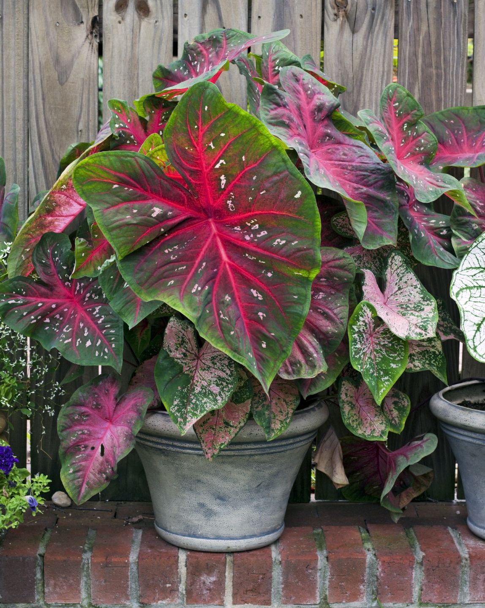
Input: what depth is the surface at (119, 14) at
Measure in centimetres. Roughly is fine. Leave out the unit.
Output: 180
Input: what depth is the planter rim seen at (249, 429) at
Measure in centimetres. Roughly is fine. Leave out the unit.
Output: 157
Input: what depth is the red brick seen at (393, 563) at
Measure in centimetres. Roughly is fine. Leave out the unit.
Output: 163
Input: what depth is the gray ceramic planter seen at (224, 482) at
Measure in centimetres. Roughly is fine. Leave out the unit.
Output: 159
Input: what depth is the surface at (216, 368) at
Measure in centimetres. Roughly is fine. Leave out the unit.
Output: 151
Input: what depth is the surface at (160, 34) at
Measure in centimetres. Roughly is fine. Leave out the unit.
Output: 181
